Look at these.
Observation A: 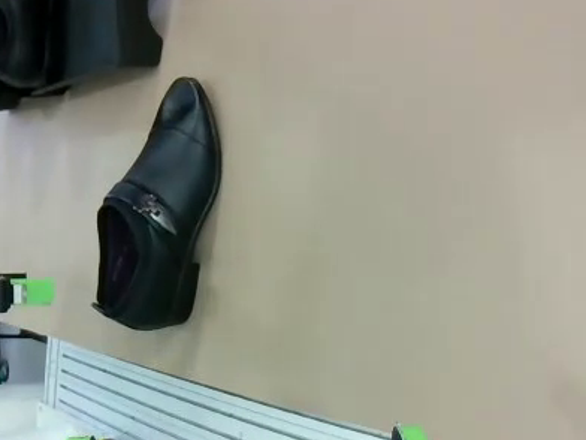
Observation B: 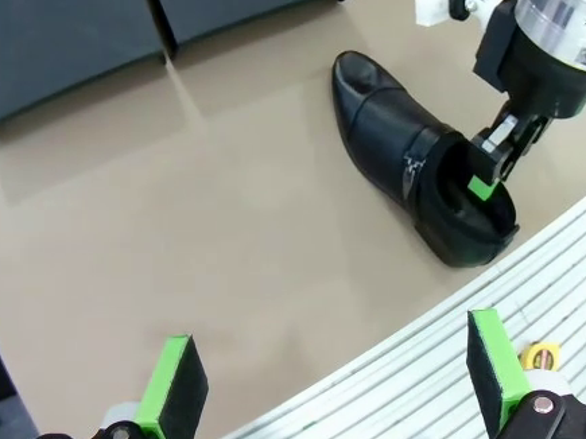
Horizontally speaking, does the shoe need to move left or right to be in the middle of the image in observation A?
Right.

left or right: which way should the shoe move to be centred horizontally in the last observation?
Left.

